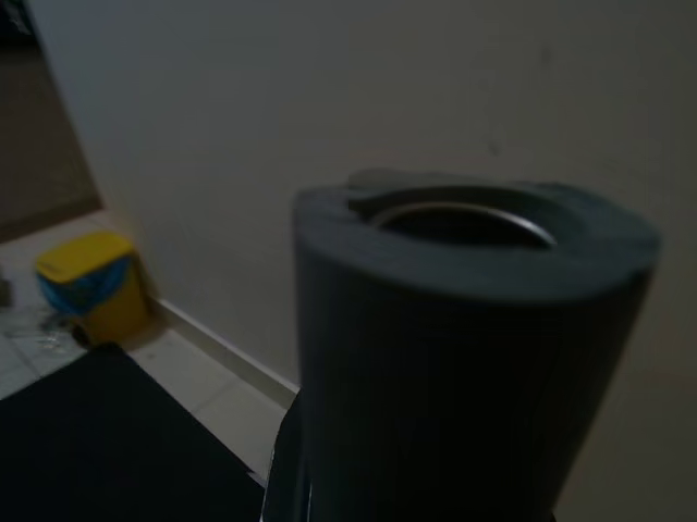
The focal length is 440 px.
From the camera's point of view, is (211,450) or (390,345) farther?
(211,450)

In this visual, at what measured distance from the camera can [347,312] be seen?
116mm

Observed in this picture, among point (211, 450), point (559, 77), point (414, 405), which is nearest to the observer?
point (414, 405)

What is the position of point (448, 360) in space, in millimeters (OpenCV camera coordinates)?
(21, 23, 93)

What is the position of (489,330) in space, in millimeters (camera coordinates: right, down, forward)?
(34, 19, 107)

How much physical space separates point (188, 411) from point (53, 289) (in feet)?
1.56

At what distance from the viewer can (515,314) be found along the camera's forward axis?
0.12 metres

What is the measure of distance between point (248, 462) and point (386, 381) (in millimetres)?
930

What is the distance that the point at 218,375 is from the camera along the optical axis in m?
1.10

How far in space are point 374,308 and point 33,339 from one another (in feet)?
4.91

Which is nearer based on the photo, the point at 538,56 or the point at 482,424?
the point at 482,424

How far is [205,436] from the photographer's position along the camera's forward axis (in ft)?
3.14

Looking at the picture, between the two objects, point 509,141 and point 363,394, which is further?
point 509,141

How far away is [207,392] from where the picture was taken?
1.06 meters

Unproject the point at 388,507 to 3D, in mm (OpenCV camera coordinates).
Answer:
(8, 50, 87)

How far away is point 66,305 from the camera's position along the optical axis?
1129 mm

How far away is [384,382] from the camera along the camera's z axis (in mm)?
89

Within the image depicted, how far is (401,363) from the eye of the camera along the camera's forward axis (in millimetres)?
90

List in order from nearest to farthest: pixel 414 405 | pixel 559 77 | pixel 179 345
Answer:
pixel 414 405 → pixel 559 77 → pixel 179 345

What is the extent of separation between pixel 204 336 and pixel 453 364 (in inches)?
43.88

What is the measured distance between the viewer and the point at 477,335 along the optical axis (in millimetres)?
110
